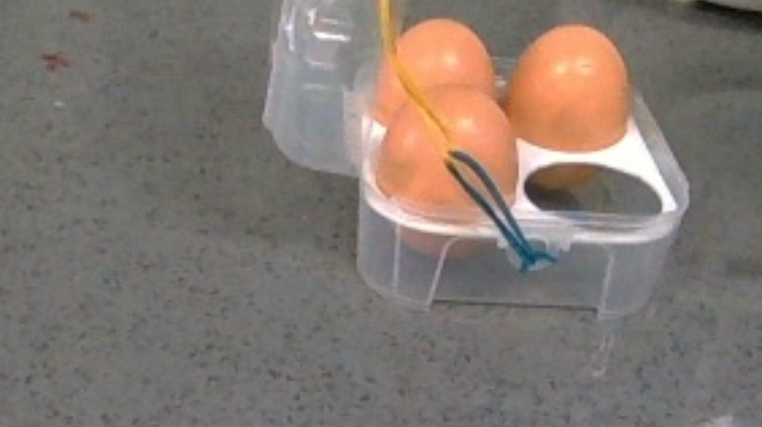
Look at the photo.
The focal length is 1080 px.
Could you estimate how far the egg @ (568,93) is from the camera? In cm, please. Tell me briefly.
Estimated at 34.8 cm.
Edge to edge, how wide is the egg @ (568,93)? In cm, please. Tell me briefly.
About 3.8 cm across.
